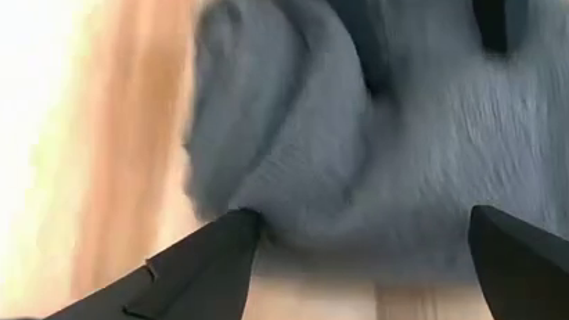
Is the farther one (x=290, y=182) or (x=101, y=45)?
(x=101, y=45)

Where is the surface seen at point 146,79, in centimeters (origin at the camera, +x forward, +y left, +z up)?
(16.5, 4.9, 2.9)

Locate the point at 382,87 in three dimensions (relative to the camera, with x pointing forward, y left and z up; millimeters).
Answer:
(147, -33, 24)

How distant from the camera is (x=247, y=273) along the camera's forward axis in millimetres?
97

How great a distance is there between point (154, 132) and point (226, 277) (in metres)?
0.09

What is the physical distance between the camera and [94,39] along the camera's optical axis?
0.556 ft

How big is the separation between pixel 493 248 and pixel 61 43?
0.16 meters

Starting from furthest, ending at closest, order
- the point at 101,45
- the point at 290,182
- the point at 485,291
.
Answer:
the point at 101,45, the point at 290,182, the point at 485,291

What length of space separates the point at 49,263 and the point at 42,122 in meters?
0.05

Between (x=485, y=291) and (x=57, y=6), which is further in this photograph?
(x=57, y=6)

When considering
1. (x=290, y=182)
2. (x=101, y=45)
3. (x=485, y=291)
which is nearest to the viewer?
(x=485, y=291)

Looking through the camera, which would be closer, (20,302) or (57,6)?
(20,302)

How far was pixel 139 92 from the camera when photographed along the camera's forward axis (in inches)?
6.41

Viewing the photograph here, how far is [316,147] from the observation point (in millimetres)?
130

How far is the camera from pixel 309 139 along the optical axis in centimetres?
13.0

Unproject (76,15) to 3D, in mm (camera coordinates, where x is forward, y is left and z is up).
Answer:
(172, 77, 53)

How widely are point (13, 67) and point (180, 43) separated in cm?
5.7

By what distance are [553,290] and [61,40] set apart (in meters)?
0.17

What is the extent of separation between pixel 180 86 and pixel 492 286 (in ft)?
0.40

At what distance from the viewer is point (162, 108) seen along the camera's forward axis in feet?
0.53

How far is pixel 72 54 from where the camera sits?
0.546 ft

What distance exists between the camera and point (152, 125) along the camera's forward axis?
0.16 m

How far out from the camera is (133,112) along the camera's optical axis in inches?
6.29
